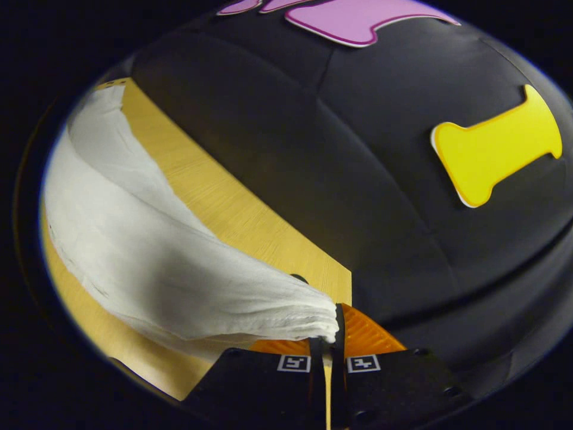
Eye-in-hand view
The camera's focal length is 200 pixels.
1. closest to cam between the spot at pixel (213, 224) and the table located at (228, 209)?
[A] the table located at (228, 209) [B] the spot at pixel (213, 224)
B
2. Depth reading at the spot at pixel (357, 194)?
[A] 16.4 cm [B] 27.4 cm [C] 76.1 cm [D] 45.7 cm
B
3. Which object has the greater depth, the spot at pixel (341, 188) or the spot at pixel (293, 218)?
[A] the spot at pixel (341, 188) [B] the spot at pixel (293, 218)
B
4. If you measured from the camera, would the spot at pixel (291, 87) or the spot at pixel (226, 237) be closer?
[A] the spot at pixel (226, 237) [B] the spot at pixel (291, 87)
B
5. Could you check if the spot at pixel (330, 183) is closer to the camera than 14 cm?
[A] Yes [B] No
B
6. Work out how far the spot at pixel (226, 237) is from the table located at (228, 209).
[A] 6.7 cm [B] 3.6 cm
A
